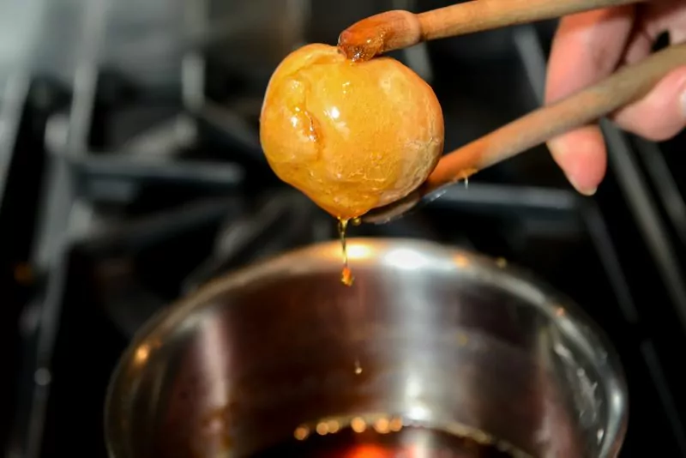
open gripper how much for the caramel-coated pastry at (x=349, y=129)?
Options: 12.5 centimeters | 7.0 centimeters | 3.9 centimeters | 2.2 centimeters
3.9 centimeters
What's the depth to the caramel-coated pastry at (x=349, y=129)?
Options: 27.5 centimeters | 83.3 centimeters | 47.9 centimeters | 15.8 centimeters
27.5 centimeters
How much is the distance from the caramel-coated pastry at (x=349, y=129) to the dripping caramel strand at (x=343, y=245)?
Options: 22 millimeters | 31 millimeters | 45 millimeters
45 millimeters
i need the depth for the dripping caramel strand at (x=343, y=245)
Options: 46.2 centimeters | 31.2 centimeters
31.2 centimeters
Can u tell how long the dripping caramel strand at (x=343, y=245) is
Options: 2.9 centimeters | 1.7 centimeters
1.7 centimeters
